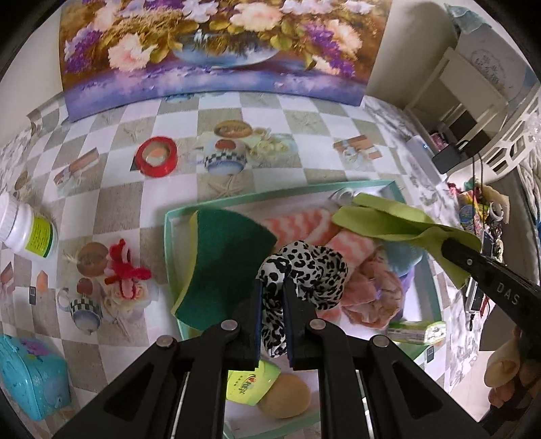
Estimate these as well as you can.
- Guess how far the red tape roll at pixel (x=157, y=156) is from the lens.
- 22.2 cm
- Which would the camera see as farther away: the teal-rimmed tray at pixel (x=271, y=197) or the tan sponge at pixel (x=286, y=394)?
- The teal-rimmed tray
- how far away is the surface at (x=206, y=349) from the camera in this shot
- 6.1 cm
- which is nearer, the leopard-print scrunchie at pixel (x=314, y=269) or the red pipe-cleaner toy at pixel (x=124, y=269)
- The leopard-print scrunchie
